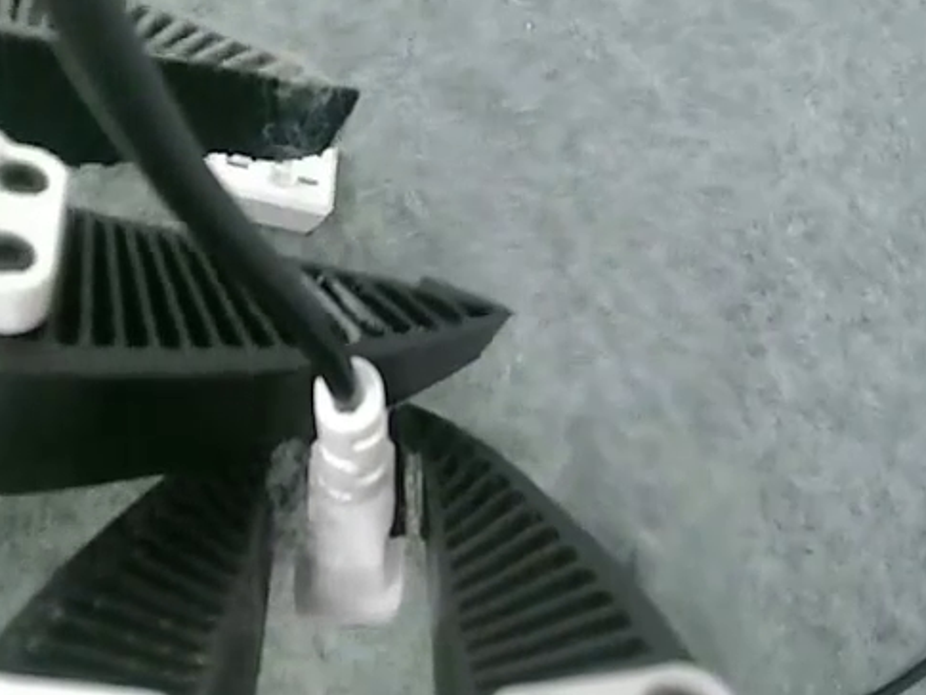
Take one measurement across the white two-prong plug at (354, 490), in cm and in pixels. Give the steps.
Physical size ≈ 1.2 cm
Edge pixels: (308, 490), (396, 490)
Size in pixels = 396 - 308 = 88 px
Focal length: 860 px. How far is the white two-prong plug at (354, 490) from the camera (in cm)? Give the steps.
Distance from the camera = focal length * physical size / size in pixels = 860 * 1.2 / 88 = 11.7 cm
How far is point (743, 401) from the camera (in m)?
0.301
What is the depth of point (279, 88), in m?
0.147
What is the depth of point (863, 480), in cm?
30.6
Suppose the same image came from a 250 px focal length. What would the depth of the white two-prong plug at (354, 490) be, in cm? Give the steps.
Distance from the camera = focal length * physical size / size in pixels = 250 * 1.2 / 88 = 3.4 cm
